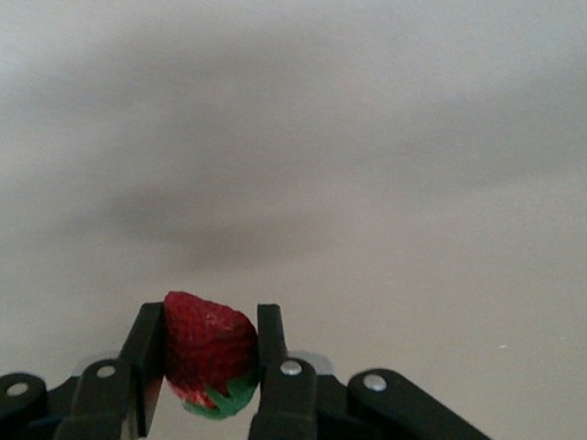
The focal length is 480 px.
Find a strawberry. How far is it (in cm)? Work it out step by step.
Pixel: (212, 340)
Edges: (210, 302), (210, 416)
Size in the image = 416 − 302 = 114 px
True size ≈ 3.3 cm
Depth = focal length × true size / size in the image = 480 × 3.3 / 114 = 13.9 cm
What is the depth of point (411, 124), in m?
0.24
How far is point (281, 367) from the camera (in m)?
0.12
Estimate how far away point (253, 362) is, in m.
0.14
